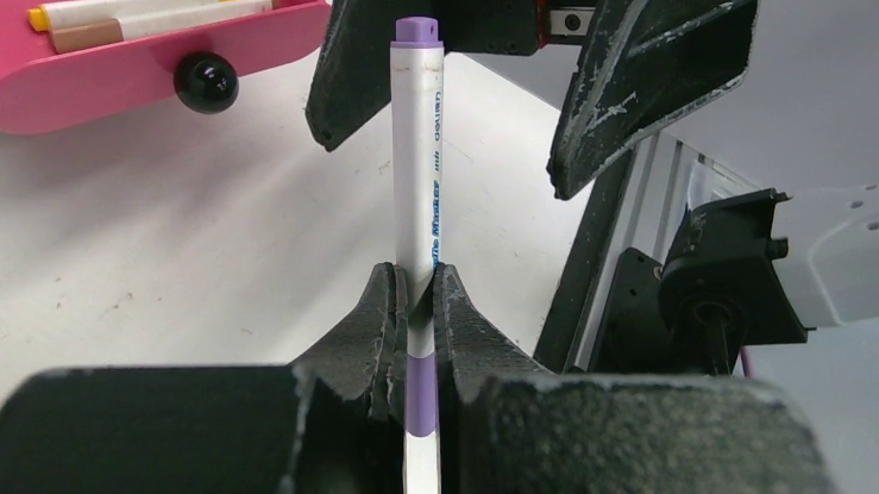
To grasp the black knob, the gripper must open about 2.9cm.
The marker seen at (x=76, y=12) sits 24.6cm from the camera.
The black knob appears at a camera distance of 24.5cm.
